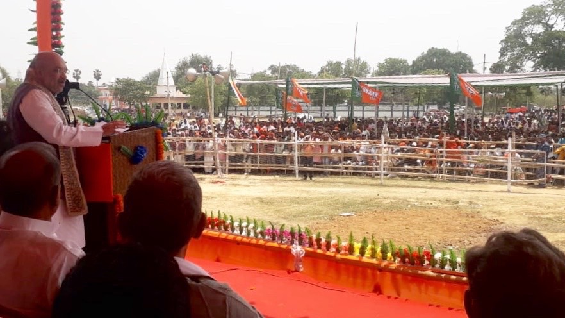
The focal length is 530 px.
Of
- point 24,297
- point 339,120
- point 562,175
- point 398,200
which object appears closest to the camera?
point 24,297

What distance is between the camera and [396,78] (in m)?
14.9

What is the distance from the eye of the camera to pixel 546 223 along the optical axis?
22.5ft

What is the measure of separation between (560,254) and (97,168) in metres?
2.23

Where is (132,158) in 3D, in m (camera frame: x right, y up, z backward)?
(-0.79, 0.00, -2.80)

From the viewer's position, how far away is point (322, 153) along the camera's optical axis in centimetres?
1230

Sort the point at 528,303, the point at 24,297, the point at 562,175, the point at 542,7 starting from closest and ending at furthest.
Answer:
the point at 528,303, the point at 24,297, the point at 562,175, the point at 542,7

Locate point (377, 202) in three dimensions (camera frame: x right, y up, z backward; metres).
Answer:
(1.53, -0.70, -8.46)

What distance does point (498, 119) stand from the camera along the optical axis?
2575 cm

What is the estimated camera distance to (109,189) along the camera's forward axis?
8.69 ft

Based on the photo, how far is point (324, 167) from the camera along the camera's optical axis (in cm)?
1259

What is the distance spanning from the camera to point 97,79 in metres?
8.93

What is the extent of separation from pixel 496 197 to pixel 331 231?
4034mm

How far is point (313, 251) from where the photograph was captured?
13.3 ft

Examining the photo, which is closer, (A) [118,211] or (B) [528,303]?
(B) [528,303]

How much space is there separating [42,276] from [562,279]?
1192mm

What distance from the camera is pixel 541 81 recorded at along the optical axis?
12625 millimetres

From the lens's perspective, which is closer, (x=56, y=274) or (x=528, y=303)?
(x=528, y=303)

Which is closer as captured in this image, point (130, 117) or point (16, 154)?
point (16, 154)

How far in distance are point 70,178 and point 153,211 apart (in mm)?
1509

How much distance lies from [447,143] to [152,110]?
10009 mm

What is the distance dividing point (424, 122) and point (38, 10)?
19403mm

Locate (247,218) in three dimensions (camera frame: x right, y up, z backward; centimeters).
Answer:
(-32, -55, -487)
